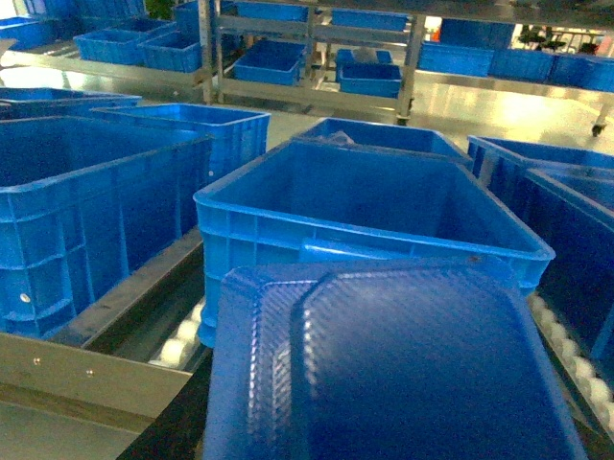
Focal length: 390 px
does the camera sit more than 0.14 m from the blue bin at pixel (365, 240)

Yes.

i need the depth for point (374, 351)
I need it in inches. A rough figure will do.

3 in.

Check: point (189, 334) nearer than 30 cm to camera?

No.

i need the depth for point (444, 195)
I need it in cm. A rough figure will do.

71 cm.

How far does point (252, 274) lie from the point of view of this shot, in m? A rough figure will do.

0.09 m.

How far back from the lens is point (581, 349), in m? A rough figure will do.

0.49 m.

